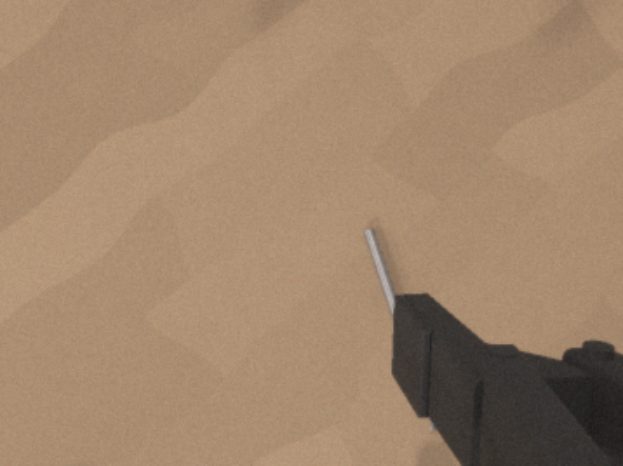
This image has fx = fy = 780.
Tell me how far into the scene the point at (206, 400) sits, measured from the camera.
(A) 23.1 cm
(B) 6.5 cm
(C) 12.3 cm
(D) 43.5 cm
=> A
the camera and the point at (49, 225) less than 50 cm apart?
(A) No
(B) Yes
=> B
What is the direct line distance between the point at (49, 225) and the point at (166, 240)?
(A) 2.6 cm
(B) 1.8 cm
(C) 3.8 cm
=> C
How far does the point at (79, 138) lie from the point of view of this shot?
(A) 14.3 cm
(B) 25.1 cm
=> B
how far away is the point at (388, 320) from the camera in this shot
(A) 24.3 cm
(B) 11.6 cm
=> A
Which is nearer to us in this shot, the point at (291, 414) or the point at (288, 18)?
(A) the point at (291, 414)
(B) the point at (288, 18)
=> A
please estimate depth for the point at (166, 240)
(A) 24.4 cm
(B) 35.7 cm
=> A
